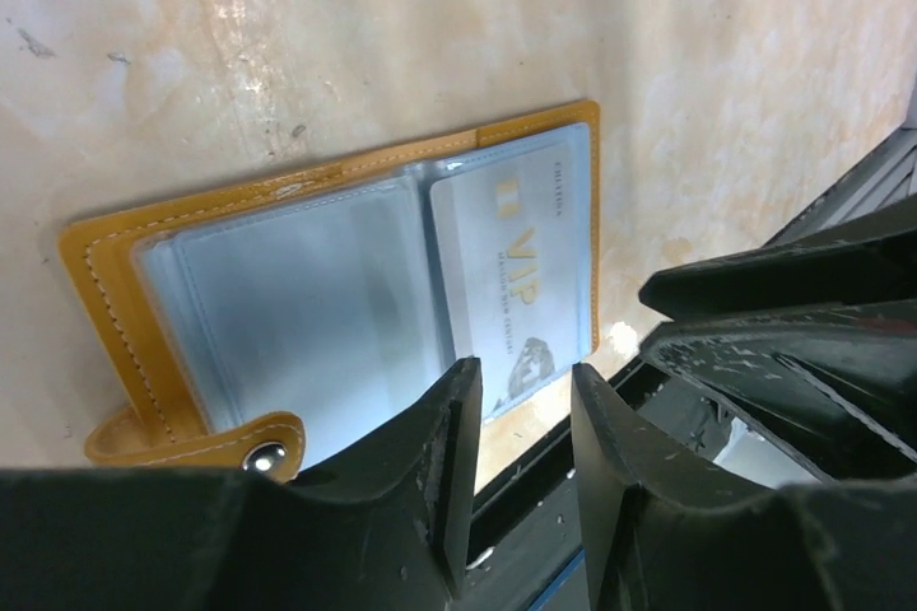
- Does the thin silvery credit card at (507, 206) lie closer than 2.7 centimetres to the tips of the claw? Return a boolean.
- false
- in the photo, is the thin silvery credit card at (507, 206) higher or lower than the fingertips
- higher
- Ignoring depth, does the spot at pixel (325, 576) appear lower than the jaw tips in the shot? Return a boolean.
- true
